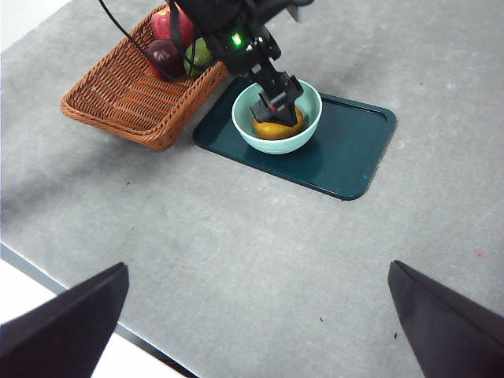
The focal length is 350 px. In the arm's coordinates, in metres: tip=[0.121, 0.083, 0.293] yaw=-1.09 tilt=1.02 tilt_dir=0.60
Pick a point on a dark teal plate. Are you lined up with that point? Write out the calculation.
Dark teal plate: pixel (347, 153)
Going straight down, the gripper lands: below the image
Offset right in the image ≈ 0.074 m
Offset up in the image ≈ 0.276 m
Image right, in the arm's axes = (cos(yaw), sin(yaw)) = (cos(-1.09), sin(-1.09)) = (0.462, -0.887)
Image up, in the arm's axes = (-sin(yaw), cos(yaw)) = (0.887, 0.462)
Move = offset right · image right + offset up · image up = 0.074 · (0.462, -0.887) + 0.276 · (0.887, 0.462) = (0.279, 0.062) m
New position = tip + move = (0.121, 0.083) + (0.279, 0.062) = (0.400, 0.145) m
Length of the move = √(0.279² + 0.062²) = 0.286 m
Lined up (within 0.02 m)? 0.286 ≥ 0.02, so no
